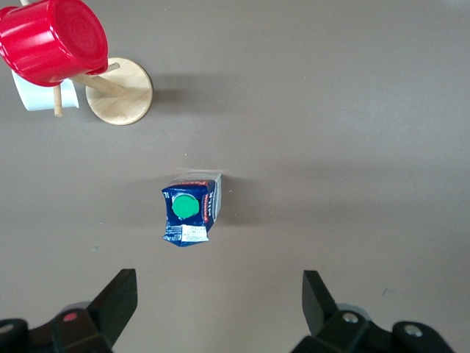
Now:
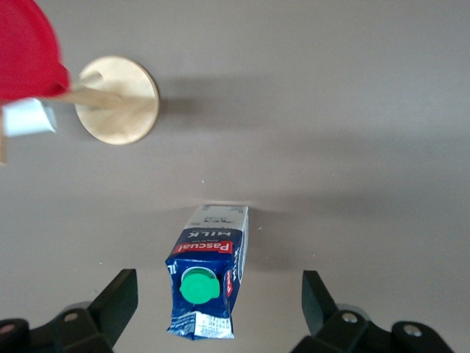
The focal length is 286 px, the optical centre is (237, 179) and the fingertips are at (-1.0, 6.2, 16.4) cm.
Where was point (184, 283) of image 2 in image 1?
[175, 203]
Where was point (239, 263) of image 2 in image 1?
[213, 206]
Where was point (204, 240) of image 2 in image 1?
[188, 181]
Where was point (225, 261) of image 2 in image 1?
[203, 190]
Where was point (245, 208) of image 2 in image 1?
[218, 174]
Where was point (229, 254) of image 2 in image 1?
[205, 186]
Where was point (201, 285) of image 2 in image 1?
[186, 204]
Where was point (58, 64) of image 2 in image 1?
[105, 53]
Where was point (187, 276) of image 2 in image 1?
[177, 198]
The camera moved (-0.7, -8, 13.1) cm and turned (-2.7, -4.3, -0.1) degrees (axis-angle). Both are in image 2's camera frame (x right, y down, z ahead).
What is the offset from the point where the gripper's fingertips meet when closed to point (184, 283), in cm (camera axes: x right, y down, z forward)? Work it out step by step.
Match in image 1: (175, 203)
Lens distortion: small
Without the rotation = (175, 203) rotated by (2.7, 4.3, 0.1) degrees = (197, 189)
Disparity in y = 189 - 283 = -94 px
Pixels from centre = 189 - 179 = 10 px
Depth = (focal length * move down - pixels from centre * move ahead) / disparity = (286 * (-8) - 10 * 13.1) / (-94) = (-2288 - 131) / (-94) = -2419 / (-94) = 25.7 cm
Right of the camera = (x - centre x) * depth / focal length = (184 - 237) * 25.7 / 286 = -4.8 cm
Down from the camera = (y - centre y) * depth / focal length = (283 - 179) * 25.7 / 286 = 9.3 cm
Offset = (right, down, depth) - fingertips = (-4.8, 9.3, 25.7) - (-1.0, 6.2, 16.4) = (-3.8, 3.1, 9.3) cm
Is that point where the fingertips would close? no
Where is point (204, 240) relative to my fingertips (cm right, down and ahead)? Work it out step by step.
Match in image 1: (188, 181)
Lens distortion: small
Without the rotation = (188, 181) rotated by (2.7, 4.3, 0.1) degrees = (210, 167)
Disparity in y = 167 - 240 = -73 px
Pixels from centre = 167 - 179 = -12 px
Depth = (focal length * move down - pixels from centre * move ahead) / disparity = (286 * (-8) - (-12) * 13.1) / (-73) = (-2288 - (-157.2)) / (-73) = -2130.8 / (-73) = 29.2 cm
Right of the camera = (x - centre x) * depth / focal length = (204 - 237) * 29.2 / 286 = -3.4 cm
Down from the camera = (y - centre y) * depth / focal length = (240 - 179) * 29.2 / 286 = 6.2 cm
Offset = (right, down, depth) - fingertips = (-3.4, 6.2, 29.2) - (-1.0, 6.2, 16.4) = (-2.4, 0.0, 12.8) cm
Is that point where the fingertips would close? no
